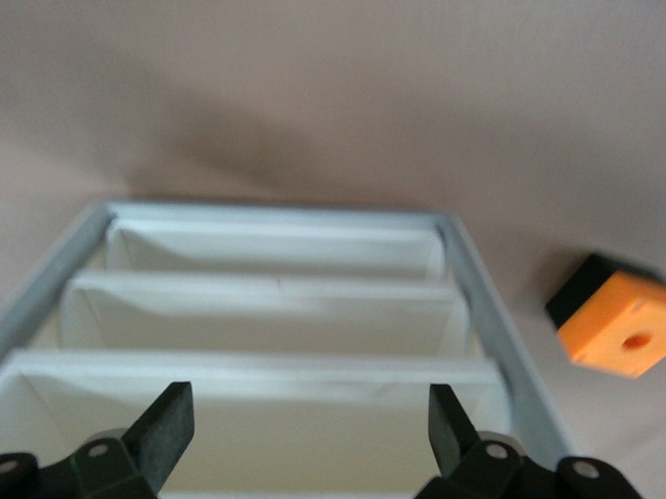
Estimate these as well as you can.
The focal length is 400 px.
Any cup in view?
No.
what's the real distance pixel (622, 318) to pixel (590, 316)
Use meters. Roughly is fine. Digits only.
0.03
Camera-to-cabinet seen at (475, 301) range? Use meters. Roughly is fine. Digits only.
0.26
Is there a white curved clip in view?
No.
